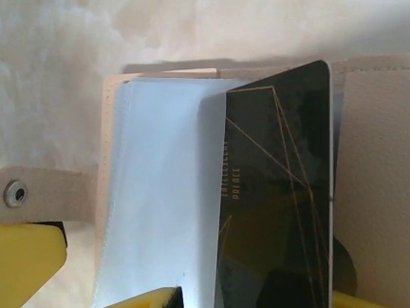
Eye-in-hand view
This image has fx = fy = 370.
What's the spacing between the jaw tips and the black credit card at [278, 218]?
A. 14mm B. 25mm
B
